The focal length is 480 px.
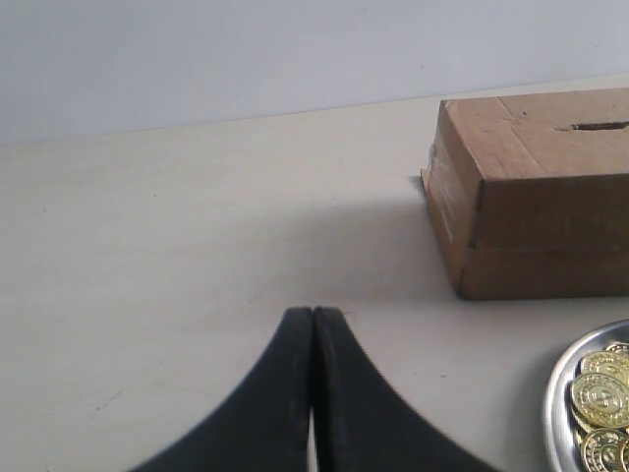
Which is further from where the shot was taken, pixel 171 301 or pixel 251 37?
pixel 251 37

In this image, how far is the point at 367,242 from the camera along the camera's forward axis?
17.03 inches

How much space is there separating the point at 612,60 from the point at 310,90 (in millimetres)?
427

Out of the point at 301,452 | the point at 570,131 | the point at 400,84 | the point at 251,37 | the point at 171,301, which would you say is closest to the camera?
the point at 301,452

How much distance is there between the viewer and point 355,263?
412mm

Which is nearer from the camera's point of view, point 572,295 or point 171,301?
point 572,295

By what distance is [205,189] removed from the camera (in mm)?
534

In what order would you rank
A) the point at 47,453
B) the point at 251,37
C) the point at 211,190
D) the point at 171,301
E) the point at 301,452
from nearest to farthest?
the point at 301,452, the point at 47,453, the point at 171,301, the point at 211,190, the point at 251,37

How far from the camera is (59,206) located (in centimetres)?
53.0

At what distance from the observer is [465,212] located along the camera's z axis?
0.33 meters

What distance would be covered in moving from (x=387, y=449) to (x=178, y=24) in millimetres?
623

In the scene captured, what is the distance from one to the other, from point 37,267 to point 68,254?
0.089 feet

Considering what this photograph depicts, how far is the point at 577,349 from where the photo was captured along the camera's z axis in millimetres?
299

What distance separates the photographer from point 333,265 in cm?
41.2

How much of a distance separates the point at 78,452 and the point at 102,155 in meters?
0.41

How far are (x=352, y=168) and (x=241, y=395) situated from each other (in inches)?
18.72

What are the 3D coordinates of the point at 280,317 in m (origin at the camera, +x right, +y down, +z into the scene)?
(-0.024, 0.078, 0.367)

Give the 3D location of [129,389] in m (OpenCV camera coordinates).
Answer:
(-0.122, 0.117, 0.326)

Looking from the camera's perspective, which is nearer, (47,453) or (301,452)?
(301,452)

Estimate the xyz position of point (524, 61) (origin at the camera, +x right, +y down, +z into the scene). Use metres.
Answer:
(0.292, -0.210, 0.673)

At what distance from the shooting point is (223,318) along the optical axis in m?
0.37

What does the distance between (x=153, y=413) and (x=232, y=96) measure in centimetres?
45.4

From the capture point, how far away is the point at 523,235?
1.053 ft
